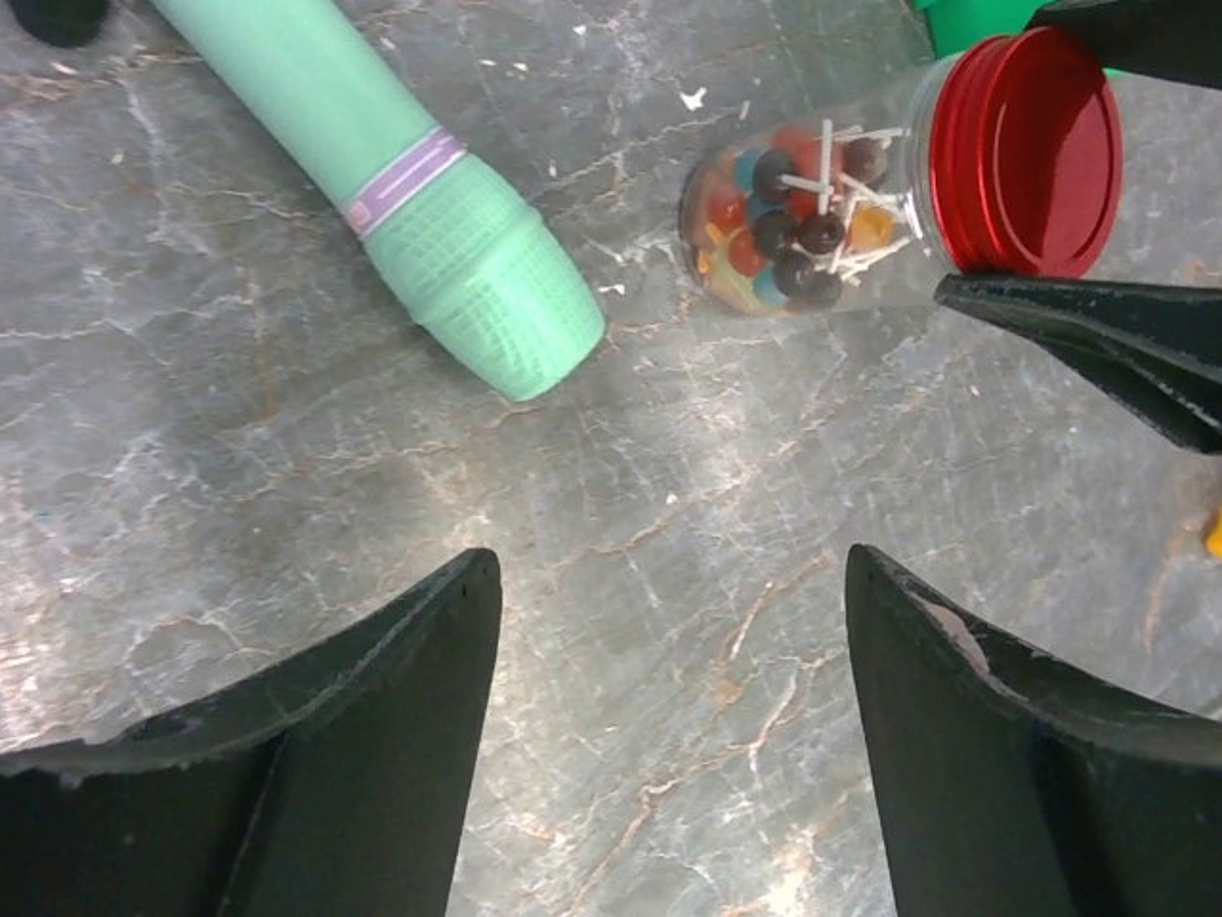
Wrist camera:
Query: Does a 3.9 inches opening suffice to grasp the jar seen at x=944, y=176 across its width?
(1) No
(2) Yes
Result: 2
Query: Tell me how long the jar seen at x=944, y=176 is, end to end.
(1) 9 inches
(2) 5 inches
Result: 2
